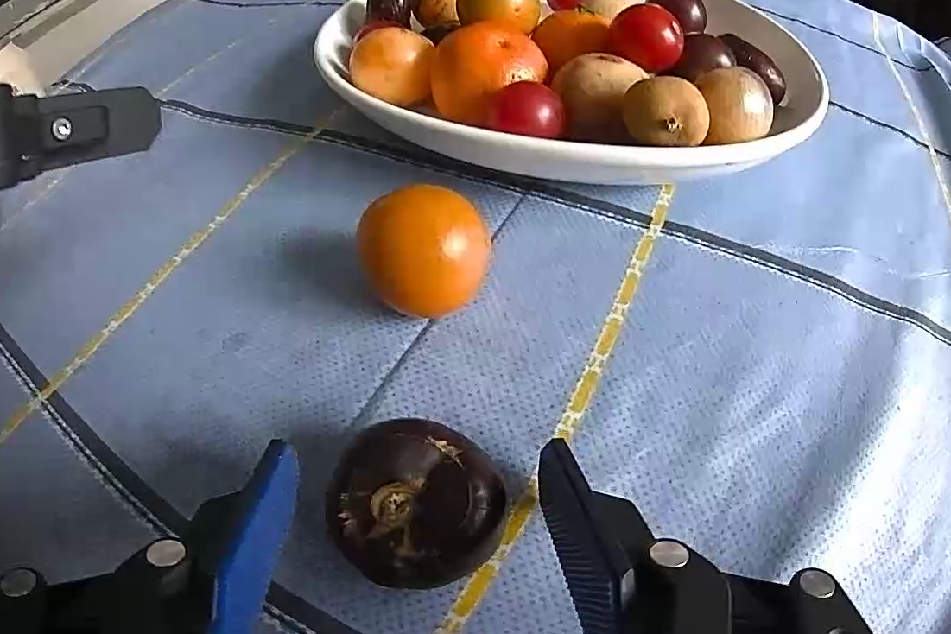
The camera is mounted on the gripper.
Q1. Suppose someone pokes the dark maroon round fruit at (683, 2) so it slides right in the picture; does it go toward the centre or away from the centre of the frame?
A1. away from the centre

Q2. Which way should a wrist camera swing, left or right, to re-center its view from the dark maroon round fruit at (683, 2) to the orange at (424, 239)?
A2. left

